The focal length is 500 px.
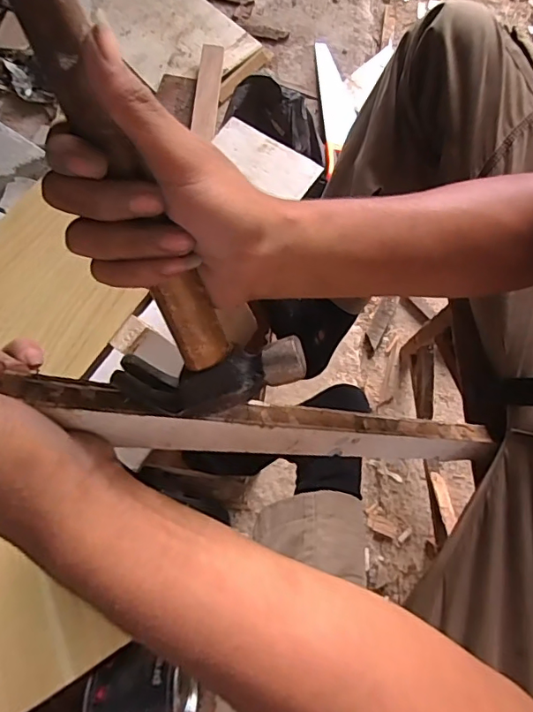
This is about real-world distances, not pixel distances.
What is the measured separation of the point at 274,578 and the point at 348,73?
3.609ft

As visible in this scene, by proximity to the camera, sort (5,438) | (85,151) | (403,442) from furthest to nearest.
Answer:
(403,442) → (5,438) → (85,151)

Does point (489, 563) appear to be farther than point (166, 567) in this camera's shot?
Yes

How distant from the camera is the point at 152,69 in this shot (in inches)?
41.81

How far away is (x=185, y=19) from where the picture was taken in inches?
42.74

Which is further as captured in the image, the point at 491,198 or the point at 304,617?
the point at 491,198

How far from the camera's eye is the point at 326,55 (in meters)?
1.03

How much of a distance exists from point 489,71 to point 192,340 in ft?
1.35

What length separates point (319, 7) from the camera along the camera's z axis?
3.491ft

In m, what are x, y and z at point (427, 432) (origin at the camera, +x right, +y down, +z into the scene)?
(0.135, 0.054, 0.422)

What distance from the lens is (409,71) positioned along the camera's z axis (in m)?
0.47

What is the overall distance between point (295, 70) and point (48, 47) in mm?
1046

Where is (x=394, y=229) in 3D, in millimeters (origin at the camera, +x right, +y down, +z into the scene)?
(75, -76, 272)

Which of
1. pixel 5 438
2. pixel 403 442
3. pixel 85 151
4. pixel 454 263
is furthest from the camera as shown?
pixel 403 442

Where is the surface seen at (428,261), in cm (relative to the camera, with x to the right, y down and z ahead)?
(10.0, -6.1, 29.0)

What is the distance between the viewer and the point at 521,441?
431mm

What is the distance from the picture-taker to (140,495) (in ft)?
0.90

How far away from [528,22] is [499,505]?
4.093 feet

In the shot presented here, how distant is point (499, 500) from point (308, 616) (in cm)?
24.4

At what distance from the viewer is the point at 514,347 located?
44.6 centimetres

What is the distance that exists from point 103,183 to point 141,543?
16.3 cm

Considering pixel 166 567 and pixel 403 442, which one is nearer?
pixel 166 567

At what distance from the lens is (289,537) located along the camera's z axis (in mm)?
580
